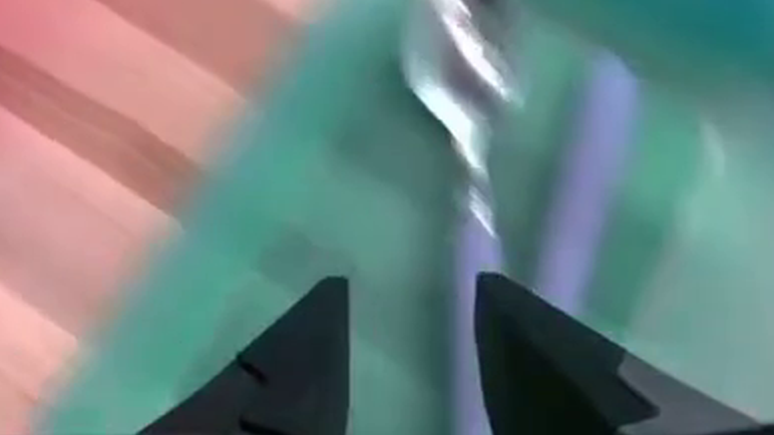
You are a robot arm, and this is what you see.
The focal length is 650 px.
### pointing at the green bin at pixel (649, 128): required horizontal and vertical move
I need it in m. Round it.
0.09 m to the right and 0.00 m up

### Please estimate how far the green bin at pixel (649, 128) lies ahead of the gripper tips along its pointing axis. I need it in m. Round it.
0.11 m

